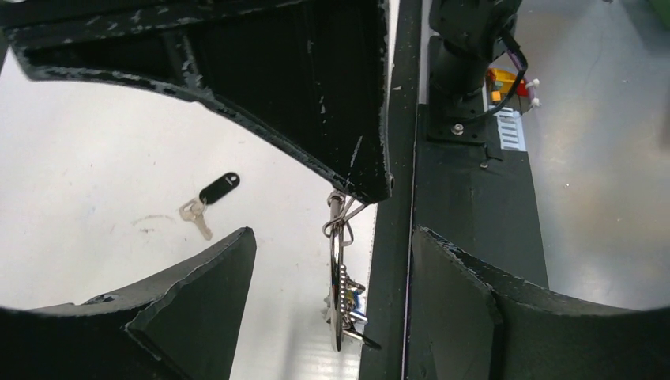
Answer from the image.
[request] Would translating the gripper in the image's +x direction increase its horizontal distance from the silver key? Yes or no?
[reply] Yes.
[request] Seen in this image, does the gripper lie left or right of the black key tag?
[reply] Right.
